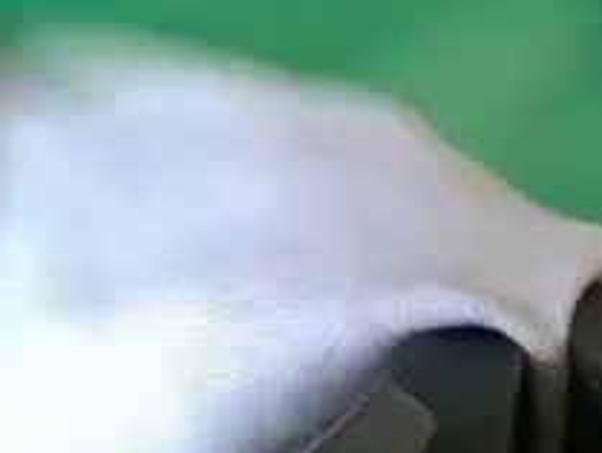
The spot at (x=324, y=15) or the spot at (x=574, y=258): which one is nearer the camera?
The spot at (x=574, y=258), I think.

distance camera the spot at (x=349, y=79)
The depth is 21.2in.

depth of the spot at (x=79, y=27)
Maybe 18.1in.

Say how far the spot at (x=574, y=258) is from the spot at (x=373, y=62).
It's about 18.4in.

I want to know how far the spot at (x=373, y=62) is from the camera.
21.7in from the camera.

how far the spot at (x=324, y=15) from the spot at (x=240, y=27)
Around 2.2in, point to point.

